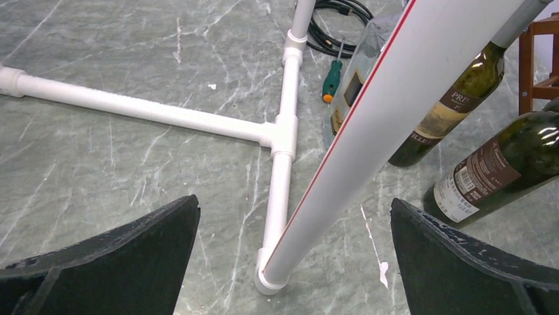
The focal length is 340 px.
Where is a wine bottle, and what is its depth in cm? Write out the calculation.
Location: (530, 154)
Edges: (519, 116), (553, 179)
Size in pixels = √((553 - 519)² + (179 - 116)²) = 72 px
Actual size ≈ 7.3 cm
Depth = focal length · actual size / size in pixels = 340 · 7.3 / 72 = 34.5 cm
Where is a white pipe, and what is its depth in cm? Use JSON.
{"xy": [459, 8], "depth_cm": 8.3}
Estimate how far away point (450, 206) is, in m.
0.440
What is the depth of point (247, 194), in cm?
43.2
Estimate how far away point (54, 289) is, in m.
0.064
